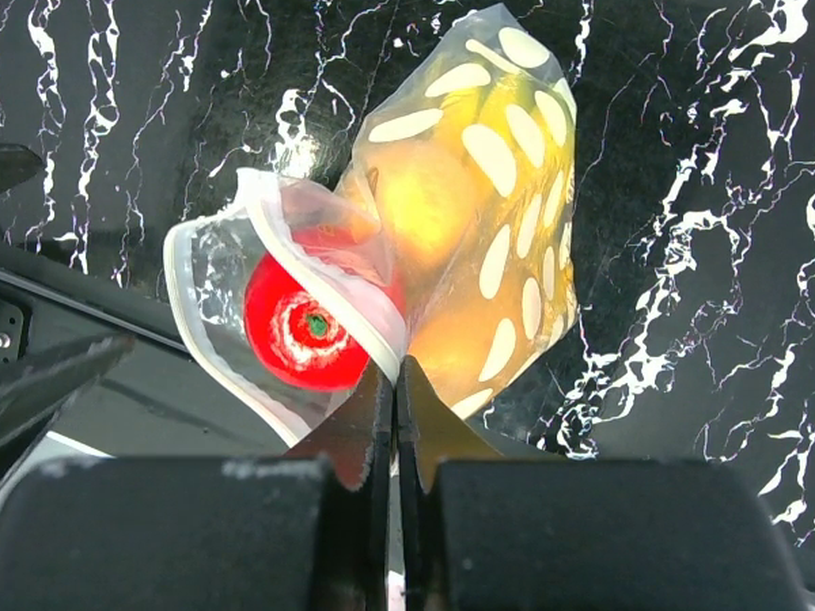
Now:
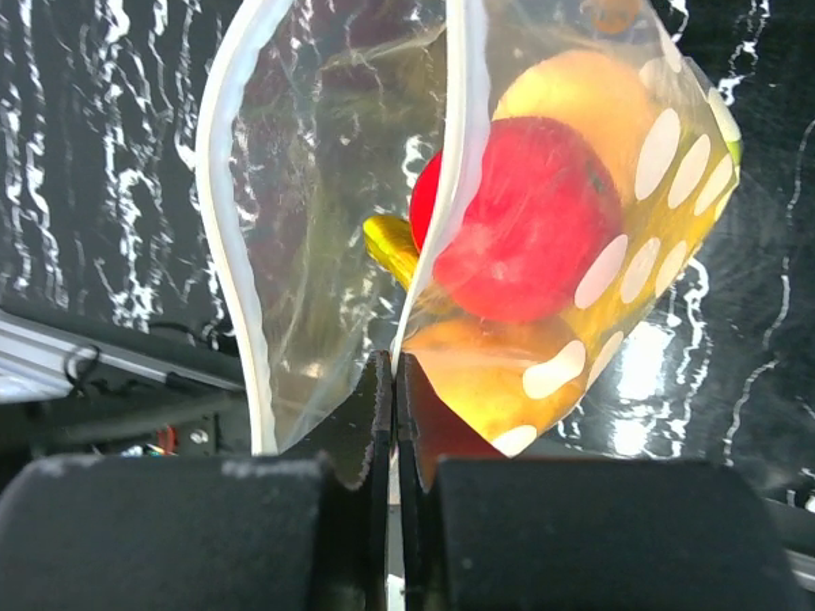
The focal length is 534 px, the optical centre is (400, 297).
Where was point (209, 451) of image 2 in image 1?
[11, 358]
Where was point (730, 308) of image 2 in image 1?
hidden
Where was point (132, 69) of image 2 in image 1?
out of view
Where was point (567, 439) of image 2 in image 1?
hidden
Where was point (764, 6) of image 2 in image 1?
[578, 68]
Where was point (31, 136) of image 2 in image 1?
out of view
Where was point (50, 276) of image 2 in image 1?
out of view
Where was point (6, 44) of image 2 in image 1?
out of view
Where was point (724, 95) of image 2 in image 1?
hidden
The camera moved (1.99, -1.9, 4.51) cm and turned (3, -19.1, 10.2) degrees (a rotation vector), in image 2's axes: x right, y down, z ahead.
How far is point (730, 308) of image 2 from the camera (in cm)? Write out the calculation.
Match in image 1: hidden, so can't triangulate
Depth ≈ 31.1 cm
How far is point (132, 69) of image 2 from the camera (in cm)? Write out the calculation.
Match in image 1: out of view, so can't triangulate
Depth ≈ 46.8 cm
